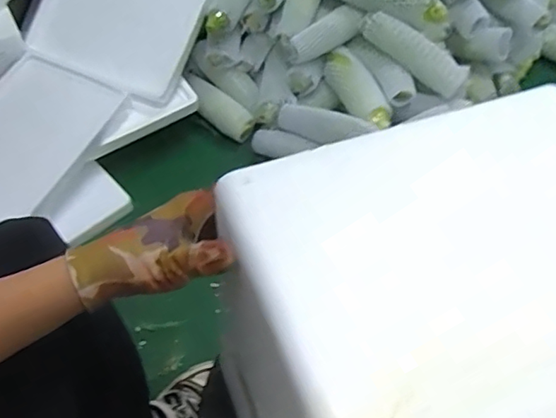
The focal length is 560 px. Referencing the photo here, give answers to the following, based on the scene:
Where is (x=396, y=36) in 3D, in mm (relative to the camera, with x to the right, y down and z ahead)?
(221, -325, 1115)

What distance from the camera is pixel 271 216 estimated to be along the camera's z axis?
360 mm

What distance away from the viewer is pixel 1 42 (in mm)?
1051

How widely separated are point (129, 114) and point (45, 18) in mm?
311

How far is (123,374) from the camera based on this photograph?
1.846 ft

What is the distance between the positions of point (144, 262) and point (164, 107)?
0.769 m

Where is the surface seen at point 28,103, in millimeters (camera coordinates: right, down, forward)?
(-481, -203, 1055)

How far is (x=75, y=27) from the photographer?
3.766 ft

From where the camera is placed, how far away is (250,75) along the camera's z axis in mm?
1209

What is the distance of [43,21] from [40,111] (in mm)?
222

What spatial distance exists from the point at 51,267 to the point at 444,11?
37.45 inches

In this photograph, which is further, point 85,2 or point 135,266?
point 85,2

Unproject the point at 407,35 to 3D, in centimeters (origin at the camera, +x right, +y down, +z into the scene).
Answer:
(24.0, -32.3, 110.7)

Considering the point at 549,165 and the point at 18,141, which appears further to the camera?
the point at 18,141

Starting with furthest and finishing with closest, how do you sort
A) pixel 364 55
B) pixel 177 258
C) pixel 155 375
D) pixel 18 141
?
pixel 364 55 → pixel 18 141 → pixel 155 375 → pixel 177 258

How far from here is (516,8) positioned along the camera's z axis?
3.965ft

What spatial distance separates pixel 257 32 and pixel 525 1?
53.7 centimetres

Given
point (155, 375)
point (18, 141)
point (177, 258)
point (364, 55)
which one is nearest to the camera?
point (177, 258)

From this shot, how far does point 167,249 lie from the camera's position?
1.199ft

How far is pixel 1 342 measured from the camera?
0.378 meters

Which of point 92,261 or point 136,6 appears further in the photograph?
point 136,6

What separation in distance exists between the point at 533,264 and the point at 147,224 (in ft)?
0.837

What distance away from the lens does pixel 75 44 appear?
3.728 ft
